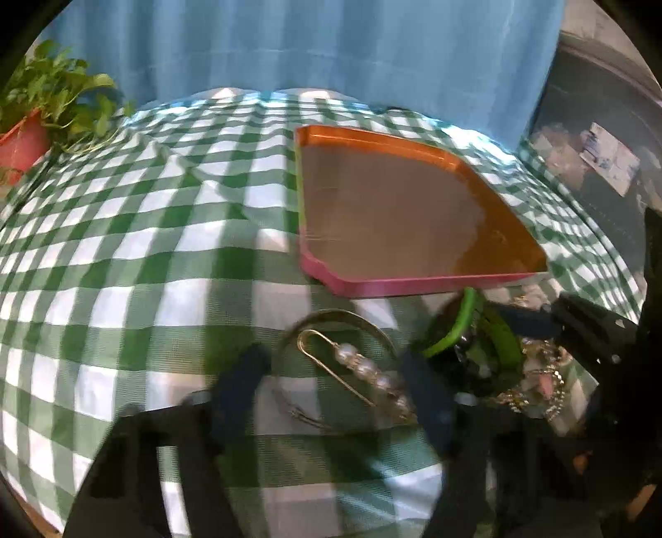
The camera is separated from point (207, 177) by 0.207 metres.
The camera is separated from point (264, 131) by 0.297 metres.
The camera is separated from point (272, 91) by 0.401 metres.
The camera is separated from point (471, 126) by 0.447 metres.
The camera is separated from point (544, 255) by 0.201 metres.
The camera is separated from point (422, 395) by 0.091 metres.
